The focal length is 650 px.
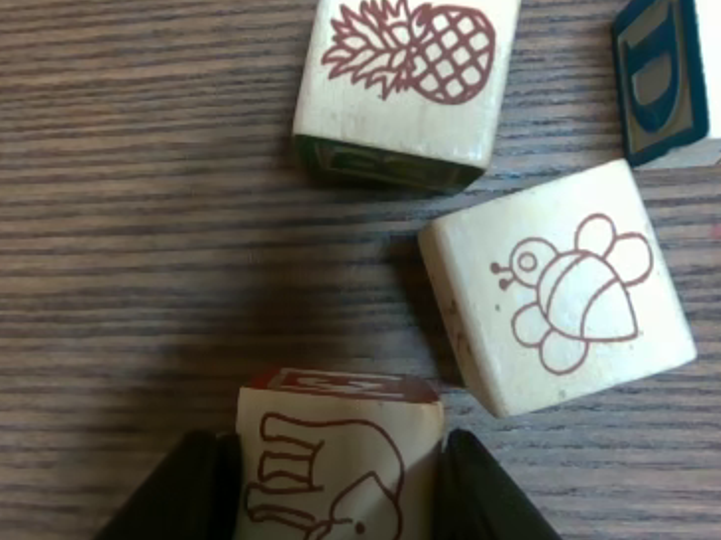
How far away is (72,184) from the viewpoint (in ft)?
0.41

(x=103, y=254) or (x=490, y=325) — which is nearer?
(x=490, y=325)

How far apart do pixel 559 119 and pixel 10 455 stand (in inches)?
4.98

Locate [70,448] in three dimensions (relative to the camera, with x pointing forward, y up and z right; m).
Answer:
(0.124, -0.035, -0.057)

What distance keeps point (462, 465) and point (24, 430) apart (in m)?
0.09

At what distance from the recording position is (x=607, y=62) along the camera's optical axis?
126 mm

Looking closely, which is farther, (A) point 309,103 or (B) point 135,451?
(B) point 135,451

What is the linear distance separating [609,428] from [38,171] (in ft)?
0.40

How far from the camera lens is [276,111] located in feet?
0.41

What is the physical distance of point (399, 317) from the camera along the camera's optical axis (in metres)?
0.12

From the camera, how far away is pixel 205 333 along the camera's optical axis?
12.5 centimetres

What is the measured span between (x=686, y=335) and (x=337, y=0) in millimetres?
70

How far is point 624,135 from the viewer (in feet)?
0.41

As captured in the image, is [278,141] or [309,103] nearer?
[309,103]

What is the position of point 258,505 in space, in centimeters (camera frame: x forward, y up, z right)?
(8.6, -3.1, -1.4)

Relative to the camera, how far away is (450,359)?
0.12 meters

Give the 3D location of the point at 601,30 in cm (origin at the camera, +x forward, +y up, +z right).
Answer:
(12.6, 4.7, 4.7)

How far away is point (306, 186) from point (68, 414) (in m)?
0.07

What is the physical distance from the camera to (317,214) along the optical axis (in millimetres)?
125

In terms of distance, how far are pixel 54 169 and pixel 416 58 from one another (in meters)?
0.08

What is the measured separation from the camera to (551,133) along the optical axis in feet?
0.41
